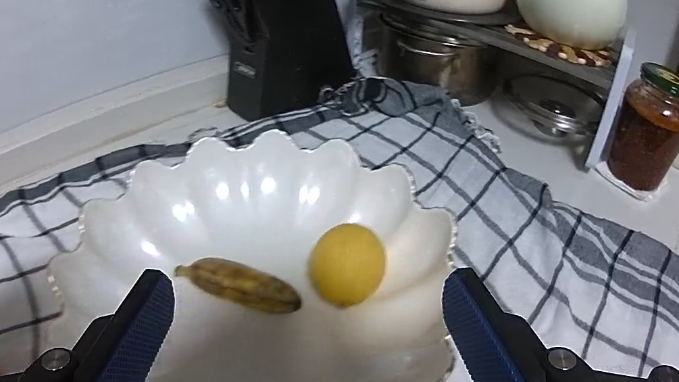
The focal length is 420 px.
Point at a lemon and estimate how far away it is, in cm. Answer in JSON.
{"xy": [348, 261], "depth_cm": 27.5}
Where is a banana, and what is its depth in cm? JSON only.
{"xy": [228, 279], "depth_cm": 28.8}
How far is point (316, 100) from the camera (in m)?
0.549
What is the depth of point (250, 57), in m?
0.493
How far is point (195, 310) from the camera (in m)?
0.293
